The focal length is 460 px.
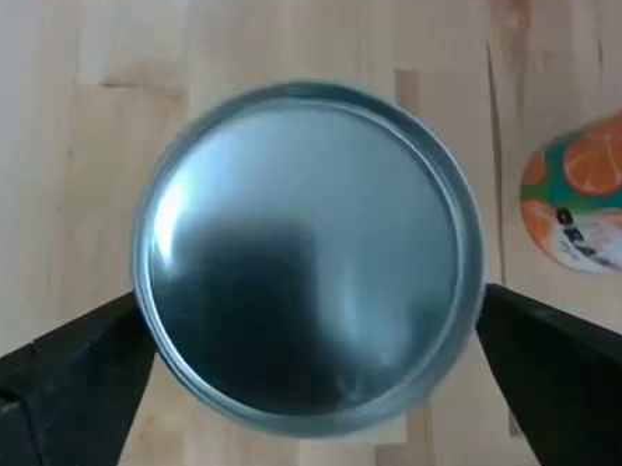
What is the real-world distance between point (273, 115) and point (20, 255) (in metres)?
0.130

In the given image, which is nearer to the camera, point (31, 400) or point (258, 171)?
point (31, 400)

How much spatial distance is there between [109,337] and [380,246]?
5.5 centimetres

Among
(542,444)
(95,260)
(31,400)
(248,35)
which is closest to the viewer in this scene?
(31,400)

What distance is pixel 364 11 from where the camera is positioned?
202 millimetres

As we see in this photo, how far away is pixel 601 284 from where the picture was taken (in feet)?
0.675

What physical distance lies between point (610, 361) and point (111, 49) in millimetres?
193

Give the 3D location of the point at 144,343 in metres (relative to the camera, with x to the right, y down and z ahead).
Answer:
(-0.035, 0.023, 0.094)

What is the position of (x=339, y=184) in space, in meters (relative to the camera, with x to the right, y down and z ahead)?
(0.006, -0.010, 0.095)

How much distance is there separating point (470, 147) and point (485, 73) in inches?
1.41

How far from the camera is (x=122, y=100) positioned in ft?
0.591

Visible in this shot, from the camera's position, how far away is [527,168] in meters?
0.204

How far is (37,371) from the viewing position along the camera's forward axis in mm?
64

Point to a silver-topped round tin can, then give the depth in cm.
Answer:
(307, 256), 9.3 cm

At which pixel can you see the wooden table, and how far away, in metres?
[24, 150], 0.172 metres

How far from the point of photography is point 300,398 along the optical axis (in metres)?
0.090

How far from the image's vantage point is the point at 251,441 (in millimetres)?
174

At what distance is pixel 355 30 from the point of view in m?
0.200

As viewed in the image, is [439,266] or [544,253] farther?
[544,253]
